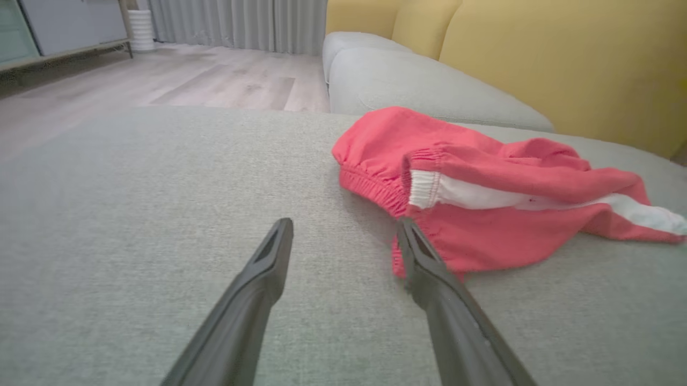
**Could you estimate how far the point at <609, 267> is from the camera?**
About 7.7 in

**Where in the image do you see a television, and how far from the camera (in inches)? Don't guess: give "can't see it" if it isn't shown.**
can't see it

